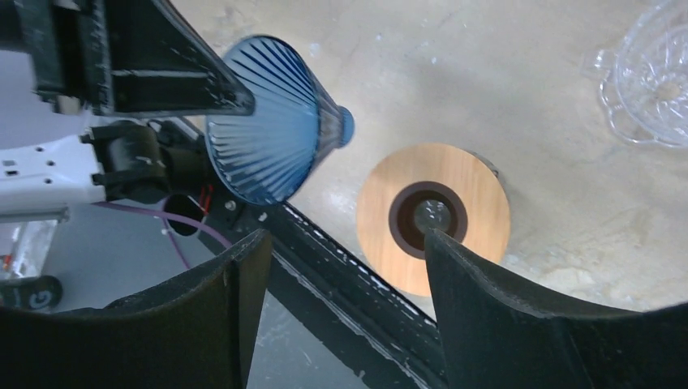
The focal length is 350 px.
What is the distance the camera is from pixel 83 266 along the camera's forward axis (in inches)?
25.36

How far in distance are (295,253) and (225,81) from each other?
0.279 meters

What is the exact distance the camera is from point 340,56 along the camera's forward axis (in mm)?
416

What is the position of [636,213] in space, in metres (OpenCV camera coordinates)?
(0.248, 0.011, 0.302)

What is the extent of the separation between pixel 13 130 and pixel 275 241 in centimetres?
48.0

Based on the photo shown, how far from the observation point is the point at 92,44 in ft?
0.525

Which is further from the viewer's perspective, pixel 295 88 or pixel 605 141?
pixel 605 141

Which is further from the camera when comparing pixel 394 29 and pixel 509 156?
pixel 394 29

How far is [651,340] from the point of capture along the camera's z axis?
0.042 metres

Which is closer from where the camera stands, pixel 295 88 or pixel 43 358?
pixel 43 358

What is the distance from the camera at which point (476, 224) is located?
0.257 m

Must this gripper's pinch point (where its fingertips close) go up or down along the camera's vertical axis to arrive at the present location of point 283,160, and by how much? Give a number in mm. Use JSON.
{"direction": "up", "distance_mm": 40}

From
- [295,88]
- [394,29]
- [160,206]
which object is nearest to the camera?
[295,88]

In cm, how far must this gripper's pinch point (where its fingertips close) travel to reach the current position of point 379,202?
14.1

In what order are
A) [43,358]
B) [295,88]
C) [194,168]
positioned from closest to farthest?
[43,358], [295,88], [194,168]

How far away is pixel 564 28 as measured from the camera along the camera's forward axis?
1.046ft

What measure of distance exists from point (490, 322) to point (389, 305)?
331 millimetres

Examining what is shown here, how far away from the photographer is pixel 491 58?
1.136 ft

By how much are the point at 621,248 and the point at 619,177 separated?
6.3cm

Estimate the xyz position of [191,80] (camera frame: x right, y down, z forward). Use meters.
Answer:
(-0.090, -0.068, 0.198)

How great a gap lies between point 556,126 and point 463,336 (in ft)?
0.967

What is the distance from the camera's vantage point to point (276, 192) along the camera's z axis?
0.204 meters

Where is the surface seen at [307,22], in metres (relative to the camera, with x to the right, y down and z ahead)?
(-0.053, -0.220, 0.432)

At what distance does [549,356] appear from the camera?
2.26 inches

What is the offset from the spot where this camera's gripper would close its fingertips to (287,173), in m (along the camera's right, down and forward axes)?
(-0.036, -0.031, 0.061)

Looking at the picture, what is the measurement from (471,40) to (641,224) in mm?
229

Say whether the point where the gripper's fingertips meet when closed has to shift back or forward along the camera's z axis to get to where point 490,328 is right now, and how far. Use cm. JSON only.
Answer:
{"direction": "back", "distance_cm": 6.9}
